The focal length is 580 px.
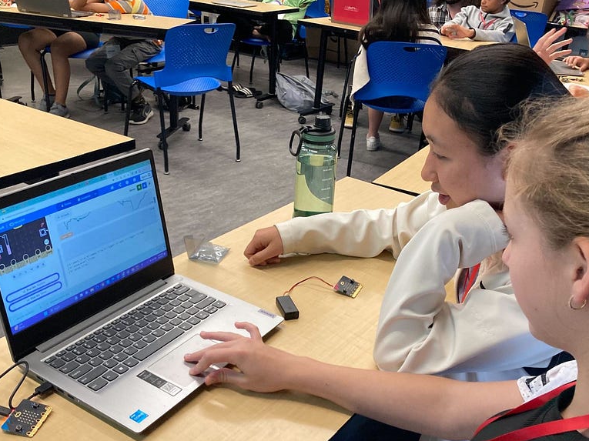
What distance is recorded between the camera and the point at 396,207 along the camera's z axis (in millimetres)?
1345

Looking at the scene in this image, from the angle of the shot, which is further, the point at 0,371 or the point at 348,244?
the point at 348,244

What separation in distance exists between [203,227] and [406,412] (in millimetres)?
2172

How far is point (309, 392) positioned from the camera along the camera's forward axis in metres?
0.86

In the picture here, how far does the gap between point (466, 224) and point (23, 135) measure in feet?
4.65

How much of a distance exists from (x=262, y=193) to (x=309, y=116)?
1696 mm

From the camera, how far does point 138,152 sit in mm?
994

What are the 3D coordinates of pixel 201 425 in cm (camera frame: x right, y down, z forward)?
(-13, 29, 80)

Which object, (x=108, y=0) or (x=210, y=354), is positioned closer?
(x=210, y=354)

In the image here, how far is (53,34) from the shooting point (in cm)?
446

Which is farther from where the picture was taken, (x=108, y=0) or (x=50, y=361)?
(x=108, y=0)

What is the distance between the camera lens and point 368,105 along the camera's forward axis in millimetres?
3610

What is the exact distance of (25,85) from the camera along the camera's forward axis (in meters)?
5.13

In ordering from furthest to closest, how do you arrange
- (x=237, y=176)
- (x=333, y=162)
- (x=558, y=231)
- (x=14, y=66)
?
1. (x=14, y=66)
2. (x=237, y=176)
3. (x=333, y=162)
4. (x=558, y=231)

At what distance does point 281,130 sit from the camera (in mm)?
4505

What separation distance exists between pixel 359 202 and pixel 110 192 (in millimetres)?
769

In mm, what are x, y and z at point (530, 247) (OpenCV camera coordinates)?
(237, 27, 578)

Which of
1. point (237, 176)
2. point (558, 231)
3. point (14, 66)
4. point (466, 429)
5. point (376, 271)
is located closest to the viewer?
point (558, 231)

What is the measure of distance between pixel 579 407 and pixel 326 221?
2.41 ft

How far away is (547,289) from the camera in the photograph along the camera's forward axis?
57 centimetres

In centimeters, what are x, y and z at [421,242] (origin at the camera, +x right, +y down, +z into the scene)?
(20, 4, 92)

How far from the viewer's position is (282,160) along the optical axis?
390 cm

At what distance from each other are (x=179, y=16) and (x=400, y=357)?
4380 millimetres
